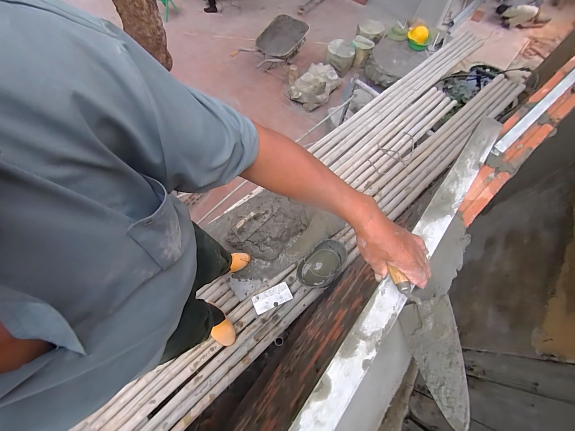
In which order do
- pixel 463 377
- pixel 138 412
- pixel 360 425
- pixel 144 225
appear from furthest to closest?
pixel 138 412
pixel 360 425
pixel 463 377
pixel 144 225

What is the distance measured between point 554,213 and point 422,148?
0.95 m

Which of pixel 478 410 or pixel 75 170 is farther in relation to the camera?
pixel 478 410

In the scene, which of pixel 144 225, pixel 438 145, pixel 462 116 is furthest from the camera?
pixel 462 116

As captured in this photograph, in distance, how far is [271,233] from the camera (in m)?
1.41

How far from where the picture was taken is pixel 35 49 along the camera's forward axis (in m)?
0.14

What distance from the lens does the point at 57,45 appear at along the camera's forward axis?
0.482ft

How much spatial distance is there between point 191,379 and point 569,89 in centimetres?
180.3

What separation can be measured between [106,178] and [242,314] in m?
1.26

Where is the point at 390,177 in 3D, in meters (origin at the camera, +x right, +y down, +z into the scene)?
(0.758, -0.280, 1.784)

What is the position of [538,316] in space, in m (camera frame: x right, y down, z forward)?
(0.986, 0.397, 0.957)

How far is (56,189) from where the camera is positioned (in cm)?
16.4

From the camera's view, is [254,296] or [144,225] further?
[254,296]

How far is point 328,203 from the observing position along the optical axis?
1.232ft

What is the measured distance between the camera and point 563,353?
80.7 cm

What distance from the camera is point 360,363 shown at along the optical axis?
1.225ft

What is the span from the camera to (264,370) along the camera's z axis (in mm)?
2283

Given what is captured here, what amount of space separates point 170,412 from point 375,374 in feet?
3.98

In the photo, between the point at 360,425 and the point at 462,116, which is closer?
the point at 360,425

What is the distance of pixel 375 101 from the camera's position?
82.90 inches

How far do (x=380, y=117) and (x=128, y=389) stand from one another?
241.1 centimetres

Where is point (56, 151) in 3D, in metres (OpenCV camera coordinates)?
(-0.151, -0.042, 0.159)

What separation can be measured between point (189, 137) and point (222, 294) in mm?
1247
